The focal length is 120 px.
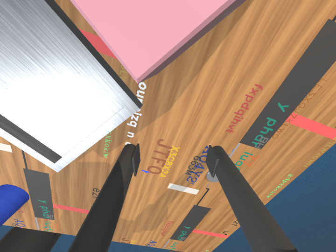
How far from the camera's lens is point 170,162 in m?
0.122

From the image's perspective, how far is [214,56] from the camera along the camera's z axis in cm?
8.1

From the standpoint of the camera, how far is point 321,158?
4.098 feet

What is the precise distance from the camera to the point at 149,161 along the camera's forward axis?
121mm

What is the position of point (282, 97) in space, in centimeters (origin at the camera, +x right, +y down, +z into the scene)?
(9.0, -2.2, 9.3)

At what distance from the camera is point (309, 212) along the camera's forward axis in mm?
1677

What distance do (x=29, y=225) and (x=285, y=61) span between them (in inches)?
13.95

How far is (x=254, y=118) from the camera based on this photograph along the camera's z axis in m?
0.101

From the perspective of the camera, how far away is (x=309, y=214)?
1702 millimetres

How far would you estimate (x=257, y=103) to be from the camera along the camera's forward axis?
95 millimetres

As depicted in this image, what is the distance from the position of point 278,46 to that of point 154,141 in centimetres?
11.4

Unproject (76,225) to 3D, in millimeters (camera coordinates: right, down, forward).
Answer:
(-133, 144, 172)

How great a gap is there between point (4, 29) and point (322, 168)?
2256mm

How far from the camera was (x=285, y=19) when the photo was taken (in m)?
0.072

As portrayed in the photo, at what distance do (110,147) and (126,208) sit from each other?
97 mm

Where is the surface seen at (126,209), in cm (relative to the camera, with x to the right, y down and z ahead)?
(-5.6, 11.0, 15.6)

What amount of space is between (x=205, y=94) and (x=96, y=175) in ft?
0.454
